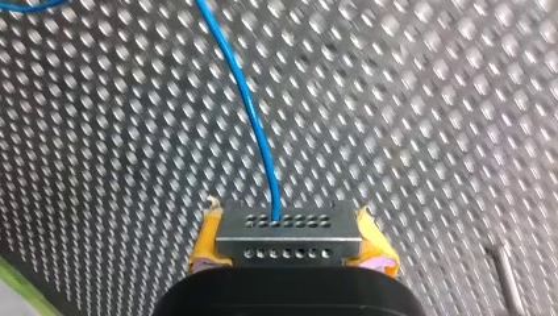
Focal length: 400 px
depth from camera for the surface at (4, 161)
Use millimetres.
Approximately 393 mm.

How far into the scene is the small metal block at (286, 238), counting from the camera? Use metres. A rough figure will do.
Approximately 0.11 m.

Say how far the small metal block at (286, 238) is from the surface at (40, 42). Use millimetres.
Approximately 293 mm.

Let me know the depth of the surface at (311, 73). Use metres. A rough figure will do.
Approximately 0.27 m.

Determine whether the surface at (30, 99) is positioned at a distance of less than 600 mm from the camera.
Yes.

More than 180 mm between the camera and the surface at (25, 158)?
Yes.

